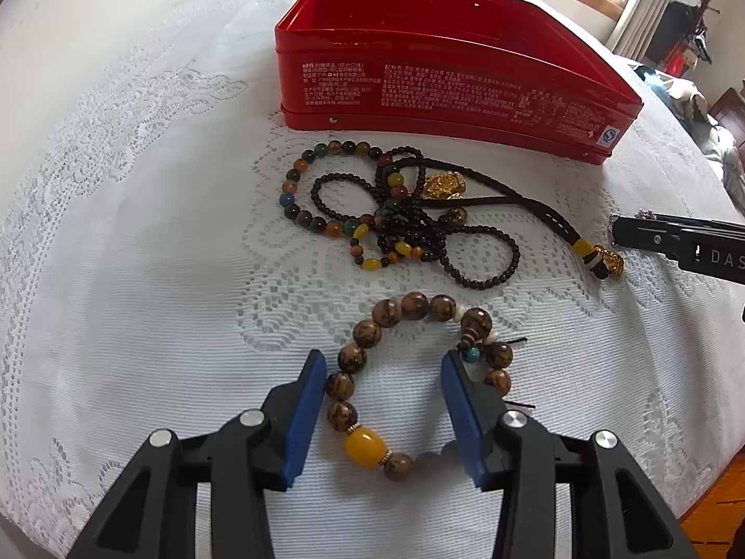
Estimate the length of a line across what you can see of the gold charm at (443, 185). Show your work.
Real size ≈ 2.2 cm
Edges: (424, 185), (465, 185)
Size in pixels = 465 - 424 = 41 px
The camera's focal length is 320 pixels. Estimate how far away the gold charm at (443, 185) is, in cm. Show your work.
Distance = focal length · real size / size in pixels = 320 · 2.2 / 41 = 17.2 cm
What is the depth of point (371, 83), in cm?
15.0
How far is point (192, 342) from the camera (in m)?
0.119
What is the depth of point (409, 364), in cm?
12.4
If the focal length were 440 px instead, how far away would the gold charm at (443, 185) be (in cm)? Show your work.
Distance = focal length · real size / size in pixels = 440 · 2.2 / 41 = 23.6 cm
